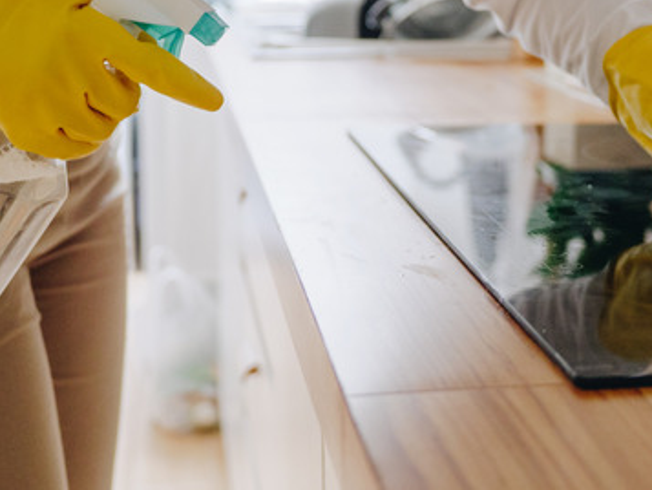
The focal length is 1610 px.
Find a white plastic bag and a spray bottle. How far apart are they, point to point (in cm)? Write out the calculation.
White plastic bag: at (179, 348), depth: about 213.9 cm
Spray bottle: at (15, 180), depth: about 95.8 cm
Difference across the image: about 30.6 cm
Depth difference = 213.9 - 95.8 = 118.1 cm
Total distance = sqrt(difference across the image^2 + depth difference^2) = sqrt(30.6^2 + 118.1^2) = 122.0 cm
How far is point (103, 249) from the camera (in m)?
1.17
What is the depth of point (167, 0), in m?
0.85
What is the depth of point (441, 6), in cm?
195.3
